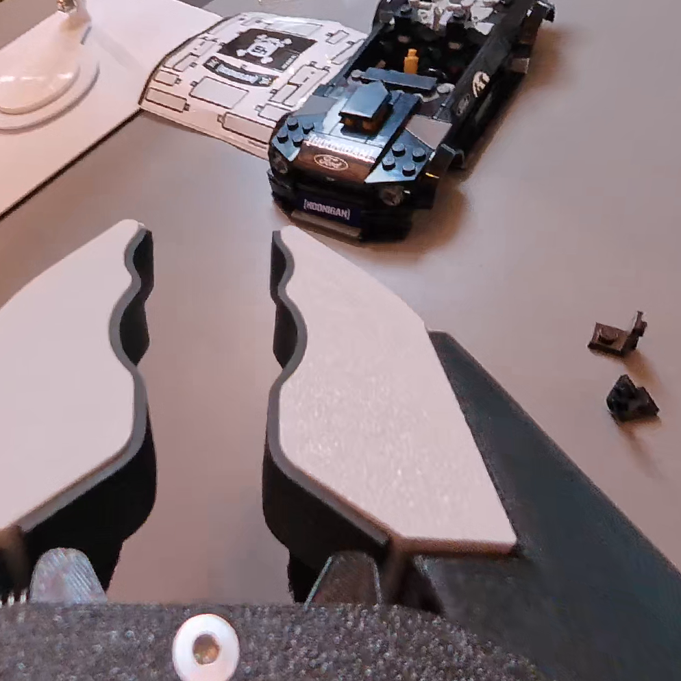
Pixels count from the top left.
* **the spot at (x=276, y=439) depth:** 0.076 m
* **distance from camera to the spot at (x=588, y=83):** 0.260 m
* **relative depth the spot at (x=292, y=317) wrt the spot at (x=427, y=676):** 0.043 m
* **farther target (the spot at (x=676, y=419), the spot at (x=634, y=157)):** The spot at (x=634, y=157)
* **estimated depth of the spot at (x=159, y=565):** 0.176 m
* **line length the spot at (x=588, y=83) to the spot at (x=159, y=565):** 0.260 m
